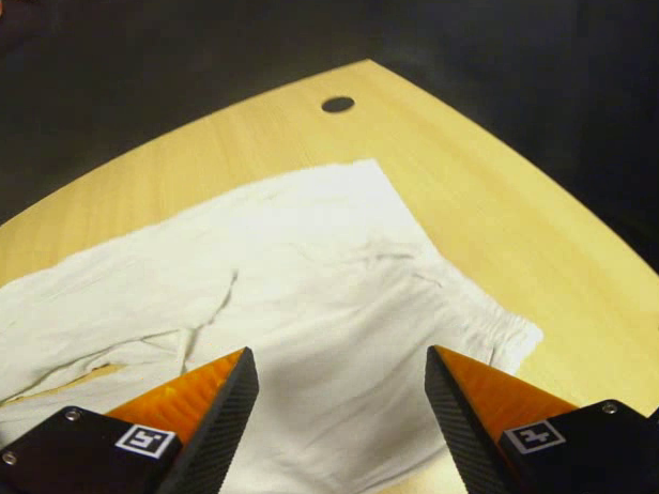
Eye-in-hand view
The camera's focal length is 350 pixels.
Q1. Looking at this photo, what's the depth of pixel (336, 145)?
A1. 43.5 cm

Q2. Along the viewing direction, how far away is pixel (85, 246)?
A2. 39.6 cm

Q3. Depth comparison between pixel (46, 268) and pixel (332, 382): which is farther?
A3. Pixel (46, 268)

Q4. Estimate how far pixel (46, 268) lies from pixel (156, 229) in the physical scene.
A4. 22.0 cm

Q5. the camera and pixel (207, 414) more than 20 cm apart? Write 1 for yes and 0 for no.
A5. 0

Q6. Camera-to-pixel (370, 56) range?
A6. 53.2 cm

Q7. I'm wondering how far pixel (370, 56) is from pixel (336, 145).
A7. 26.8 cm

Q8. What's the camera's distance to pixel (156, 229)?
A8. 38.7 cm

